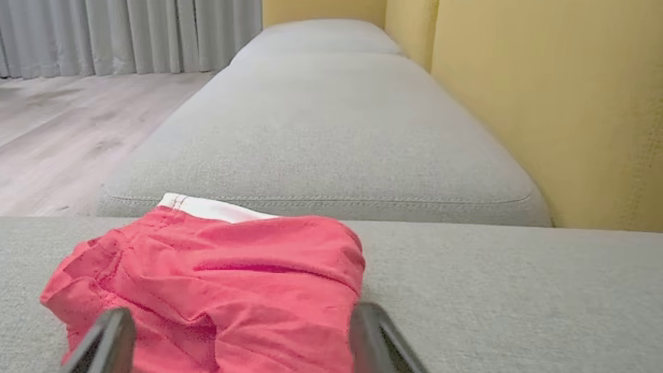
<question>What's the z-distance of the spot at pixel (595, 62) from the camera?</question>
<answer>65.9 centimetres.</answer>
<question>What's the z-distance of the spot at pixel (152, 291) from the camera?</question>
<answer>23.0 centimetres.</answer>
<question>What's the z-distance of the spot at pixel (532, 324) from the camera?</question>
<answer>31.2 centimetres.</answer>
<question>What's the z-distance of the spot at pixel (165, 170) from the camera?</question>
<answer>66.3 centimetres.</answer>
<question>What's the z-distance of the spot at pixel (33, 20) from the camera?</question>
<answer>366.3 centimetres.</answer>
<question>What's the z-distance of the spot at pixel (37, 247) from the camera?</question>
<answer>38.2 centimetres.</answer>
